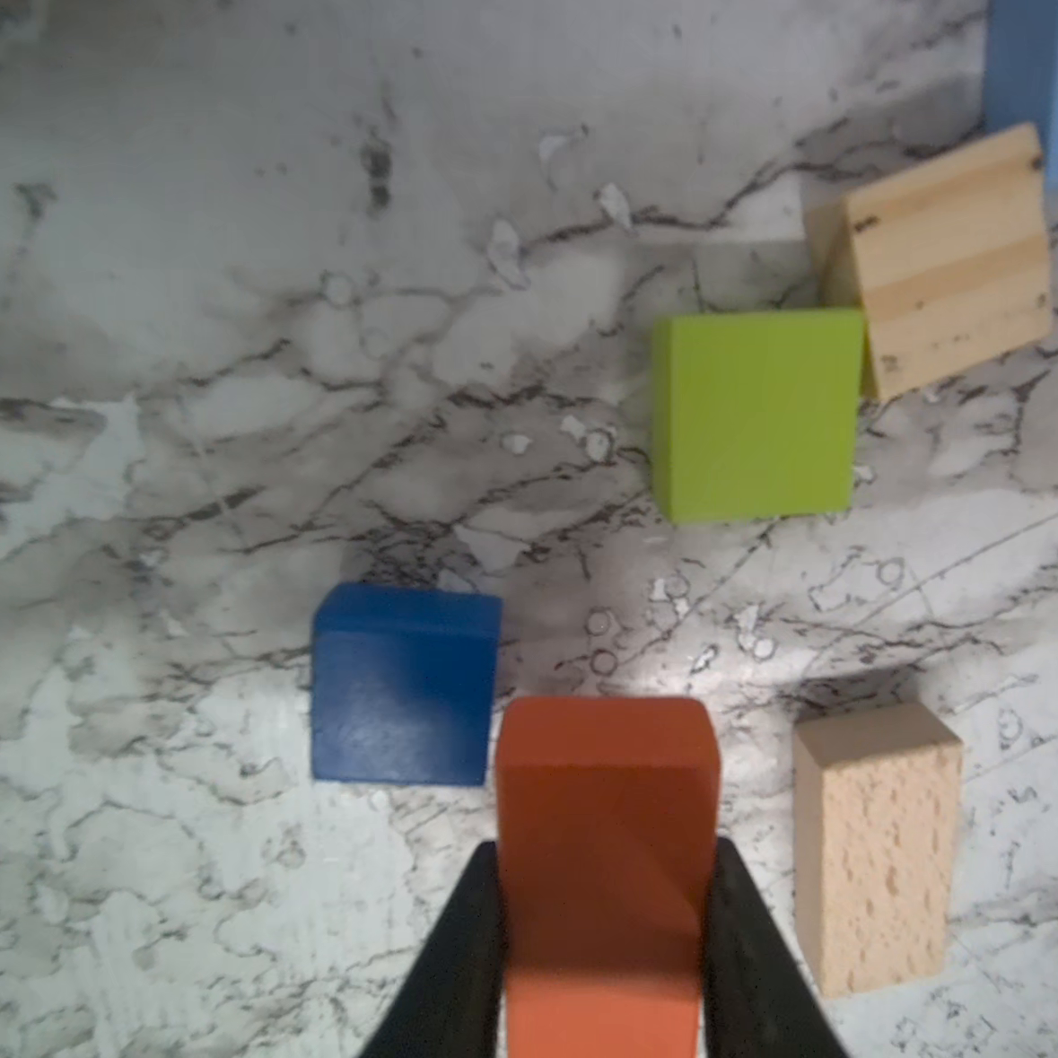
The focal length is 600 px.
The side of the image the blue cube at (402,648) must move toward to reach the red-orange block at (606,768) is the right.
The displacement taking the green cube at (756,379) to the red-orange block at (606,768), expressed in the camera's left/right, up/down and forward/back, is 2 cm left, 5 cm down and 1 cm back.
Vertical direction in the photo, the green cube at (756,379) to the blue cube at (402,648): down.
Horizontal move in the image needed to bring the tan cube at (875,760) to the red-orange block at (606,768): left.
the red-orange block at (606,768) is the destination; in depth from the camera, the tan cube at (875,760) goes closer
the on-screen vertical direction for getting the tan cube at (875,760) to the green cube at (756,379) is up
